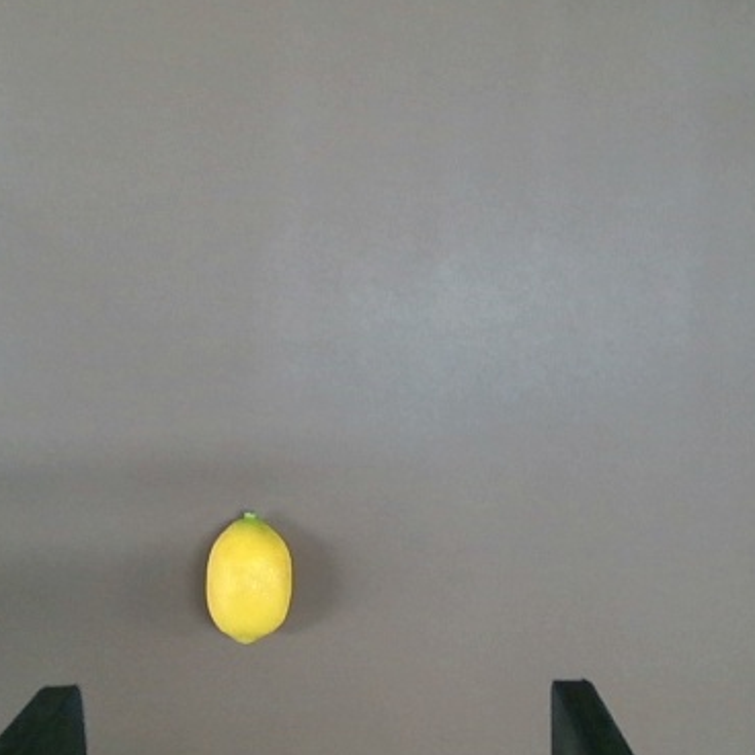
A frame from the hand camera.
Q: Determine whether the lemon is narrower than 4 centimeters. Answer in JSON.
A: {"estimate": false}
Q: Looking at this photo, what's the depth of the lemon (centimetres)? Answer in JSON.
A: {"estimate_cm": 54.6}
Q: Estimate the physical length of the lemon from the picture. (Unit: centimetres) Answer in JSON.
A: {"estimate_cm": 9.1}
